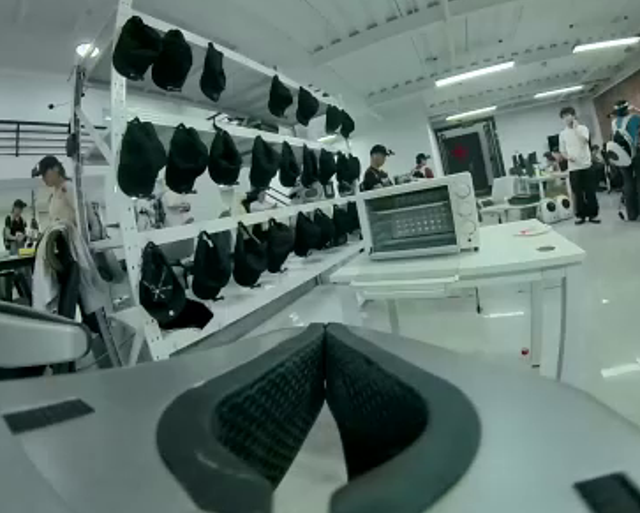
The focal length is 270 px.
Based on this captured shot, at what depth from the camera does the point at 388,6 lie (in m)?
1.864

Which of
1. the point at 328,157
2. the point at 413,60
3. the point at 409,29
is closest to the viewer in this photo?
the point at 328,157

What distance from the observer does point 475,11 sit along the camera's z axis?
1700 mm

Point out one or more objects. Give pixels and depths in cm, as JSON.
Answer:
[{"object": "toaster oven", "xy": [420, 215], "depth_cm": 90.3}]

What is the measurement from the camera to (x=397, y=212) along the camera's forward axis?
0.941m

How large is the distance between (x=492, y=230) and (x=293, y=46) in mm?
2816

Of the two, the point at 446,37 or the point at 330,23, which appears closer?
the point at 330,23

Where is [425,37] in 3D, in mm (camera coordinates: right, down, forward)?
(1360, -2674, 2457)

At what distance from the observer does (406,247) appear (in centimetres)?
96.2

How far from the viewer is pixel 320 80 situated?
10.369 feet

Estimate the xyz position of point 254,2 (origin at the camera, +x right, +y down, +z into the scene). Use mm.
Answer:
(-597, -2155, 1601)

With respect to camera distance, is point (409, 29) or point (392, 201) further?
point (409, 29)

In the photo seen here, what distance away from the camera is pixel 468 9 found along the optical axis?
5.641ft

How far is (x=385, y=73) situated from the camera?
341.2cm

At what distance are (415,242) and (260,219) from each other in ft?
2.322

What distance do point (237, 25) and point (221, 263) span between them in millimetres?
2349

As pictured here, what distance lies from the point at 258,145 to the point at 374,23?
2.387m

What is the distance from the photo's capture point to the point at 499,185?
3.662 metres
